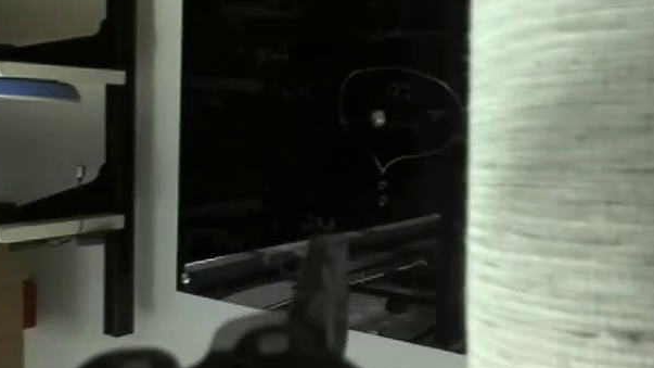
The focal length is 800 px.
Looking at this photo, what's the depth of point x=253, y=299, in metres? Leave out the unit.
1.716

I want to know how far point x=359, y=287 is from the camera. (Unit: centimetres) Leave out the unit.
156.4

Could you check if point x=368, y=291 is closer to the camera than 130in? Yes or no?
Yes

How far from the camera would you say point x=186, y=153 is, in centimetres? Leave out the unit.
178.9

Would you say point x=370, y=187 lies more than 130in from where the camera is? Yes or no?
No

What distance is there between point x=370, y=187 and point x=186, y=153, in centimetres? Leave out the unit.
47.6

